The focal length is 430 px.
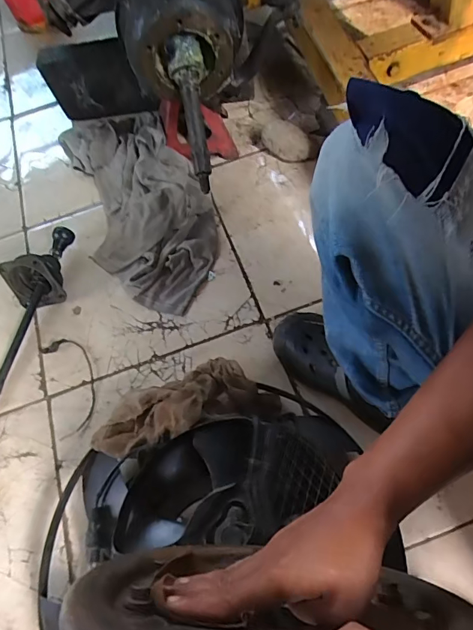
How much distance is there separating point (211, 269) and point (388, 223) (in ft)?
1.687

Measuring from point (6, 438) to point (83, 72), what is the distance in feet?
2.442

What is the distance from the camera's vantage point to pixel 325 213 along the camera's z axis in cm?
38.8

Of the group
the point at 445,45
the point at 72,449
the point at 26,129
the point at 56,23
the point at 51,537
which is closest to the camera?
the point at 51,537

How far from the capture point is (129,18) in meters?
0.602

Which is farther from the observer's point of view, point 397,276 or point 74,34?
point 74,34

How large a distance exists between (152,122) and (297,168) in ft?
1.053

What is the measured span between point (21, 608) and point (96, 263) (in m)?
0.572

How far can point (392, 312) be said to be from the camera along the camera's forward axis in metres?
0.374

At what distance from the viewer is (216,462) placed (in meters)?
0.554

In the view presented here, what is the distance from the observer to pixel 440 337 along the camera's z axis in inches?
14.49

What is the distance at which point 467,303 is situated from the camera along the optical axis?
356 mm

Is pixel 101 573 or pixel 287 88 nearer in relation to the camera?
pixel 101 573

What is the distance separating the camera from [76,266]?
0.852 meters

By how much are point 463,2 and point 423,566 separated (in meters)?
0.846

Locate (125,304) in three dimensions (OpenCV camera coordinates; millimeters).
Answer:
(-207, -20, 806)

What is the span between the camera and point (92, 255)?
87.2cm

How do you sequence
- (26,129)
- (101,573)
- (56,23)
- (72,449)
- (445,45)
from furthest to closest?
(26,129)
(56,23)
(445,45)
(72,449)
(101,573)

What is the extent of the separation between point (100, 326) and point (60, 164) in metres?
0.417

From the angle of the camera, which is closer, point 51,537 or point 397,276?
point 397,276

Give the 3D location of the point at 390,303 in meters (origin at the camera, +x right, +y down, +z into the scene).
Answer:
(0.132, -0.010, 0.371)

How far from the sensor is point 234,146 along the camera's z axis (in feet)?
3.056

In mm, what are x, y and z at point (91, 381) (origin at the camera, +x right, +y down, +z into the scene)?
(-250, 115, 745)
